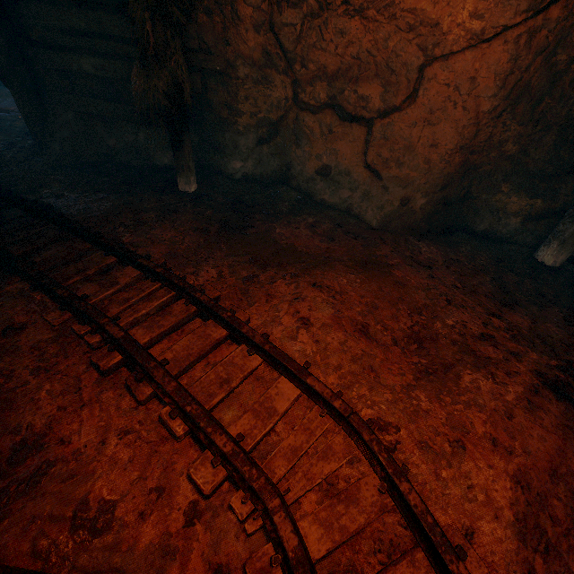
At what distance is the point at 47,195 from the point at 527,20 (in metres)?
6.17

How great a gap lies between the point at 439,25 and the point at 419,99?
0.67 meters

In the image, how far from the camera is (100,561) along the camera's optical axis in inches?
57.1

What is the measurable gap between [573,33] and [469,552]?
4787 millimetres

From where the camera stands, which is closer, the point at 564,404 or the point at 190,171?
the point at 564,404

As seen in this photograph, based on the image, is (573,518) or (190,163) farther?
(190,163)

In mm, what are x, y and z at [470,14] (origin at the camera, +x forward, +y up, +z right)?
(2967, 2814, 1896)

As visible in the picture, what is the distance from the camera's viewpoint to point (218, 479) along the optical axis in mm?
1697

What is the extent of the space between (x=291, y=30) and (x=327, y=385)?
4.20m

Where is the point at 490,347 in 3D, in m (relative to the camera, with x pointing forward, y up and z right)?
(2.63, -0.56, 1.86)

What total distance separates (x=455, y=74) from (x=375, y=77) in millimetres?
902

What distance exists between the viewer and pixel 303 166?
15.4 feet

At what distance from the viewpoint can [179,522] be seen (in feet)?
5.35

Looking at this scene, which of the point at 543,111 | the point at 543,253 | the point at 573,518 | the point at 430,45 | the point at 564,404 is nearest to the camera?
the point at 573,518

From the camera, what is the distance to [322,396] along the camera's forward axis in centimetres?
206

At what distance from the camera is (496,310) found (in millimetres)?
3141

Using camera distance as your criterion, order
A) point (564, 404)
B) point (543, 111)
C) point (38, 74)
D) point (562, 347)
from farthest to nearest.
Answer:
1. point (38, 74)
2. point (543, 111)
3. point (562, 347)
4. point (564, 404)

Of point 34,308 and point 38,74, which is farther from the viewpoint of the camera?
point 38,74

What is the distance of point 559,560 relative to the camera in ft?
5.27

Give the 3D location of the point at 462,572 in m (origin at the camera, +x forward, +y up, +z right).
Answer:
(1.43, -1.42, 0.87)

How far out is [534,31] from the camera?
2916 mm

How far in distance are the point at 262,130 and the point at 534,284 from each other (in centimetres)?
452

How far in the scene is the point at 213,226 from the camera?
400 cm
